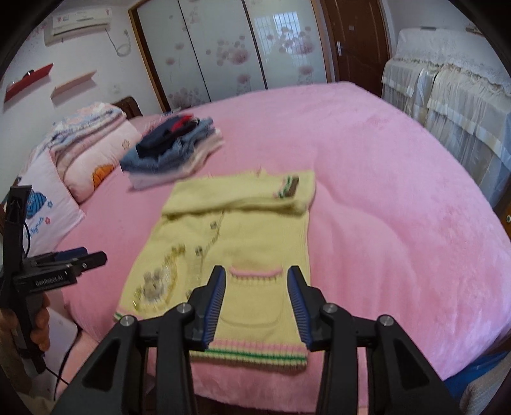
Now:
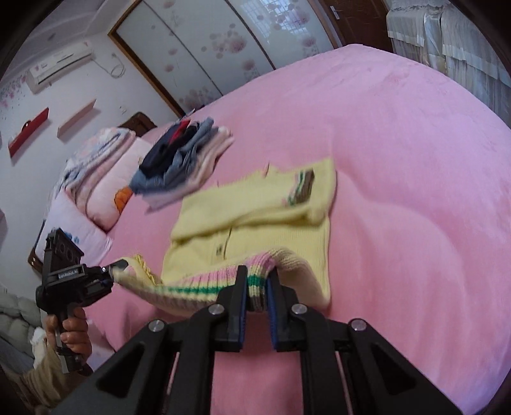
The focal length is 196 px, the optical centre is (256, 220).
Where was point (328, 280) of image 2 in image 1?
[308, 252]
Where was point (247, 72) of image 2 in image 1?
[241, 85]
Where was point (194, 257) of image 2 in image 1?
[187, 230]
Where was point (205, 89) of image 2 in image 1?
[196, 91]
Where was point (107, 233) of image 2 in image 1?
[79, 205]
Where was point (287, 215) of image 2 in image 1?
[277, 204]
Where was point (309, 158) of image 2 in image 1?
[295, 169]
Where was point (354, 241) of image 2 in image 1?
[328, 228]
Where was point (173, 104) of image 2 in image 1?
[162, 98]
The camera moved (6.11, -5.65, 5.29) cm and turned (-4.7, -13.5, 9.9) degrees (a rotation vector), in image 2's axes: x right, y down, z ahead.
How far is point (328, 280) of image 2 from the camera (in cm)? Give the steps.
Same point in image 1: (308, 252)
Lens distortion: too large to triangulate
Depth by eye ≈ 18.4 cm
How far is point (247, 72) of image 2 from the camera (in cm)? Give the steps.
Same point in image 1: (241, 85)
Lens distortion: too large to triangulate
Depth by eye ≈ 165.4 cm
